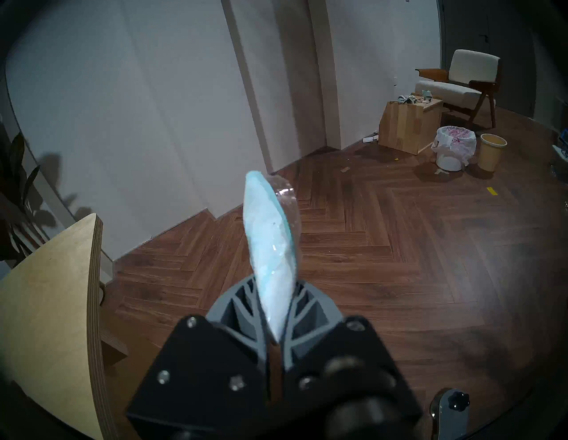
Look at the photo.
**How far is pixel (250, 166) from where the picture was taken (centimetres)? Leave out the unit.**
151.9

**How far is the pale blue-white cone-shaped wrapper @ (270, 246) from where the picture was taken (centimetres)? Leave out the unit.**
9.5

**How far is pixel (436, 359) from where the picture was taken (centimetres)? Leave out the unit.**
62.6

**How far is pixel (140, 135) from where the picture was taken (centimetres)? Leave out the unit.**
120.7

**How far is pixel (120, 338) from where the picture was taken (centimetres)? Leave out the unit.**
30.9

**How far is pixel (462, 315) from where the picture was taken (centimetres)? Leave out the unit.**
70.6

